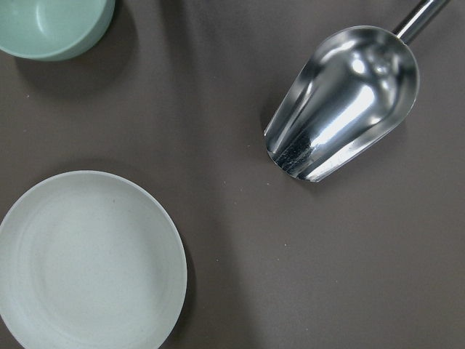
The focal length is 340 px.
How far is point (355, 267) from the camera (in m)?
0.328
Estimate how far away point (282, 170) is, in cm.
33.3
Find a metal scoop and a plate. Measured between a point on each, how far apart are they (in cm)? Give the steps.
Metal scoop: at (341, 102), depth ≈ 30.3 cm
Plate: at (91, 262), depth ≈ 34.9 cm
Gap in the image plane ≈ 29.1 cm
Depth gap = 34.9 − 30.3 = 4.6 cm
Total distance = √(gap in the image plane² + depth gap²) = √(29.1² + 4.6²) = 29.5 cm
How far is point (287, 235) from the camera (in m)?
0.333
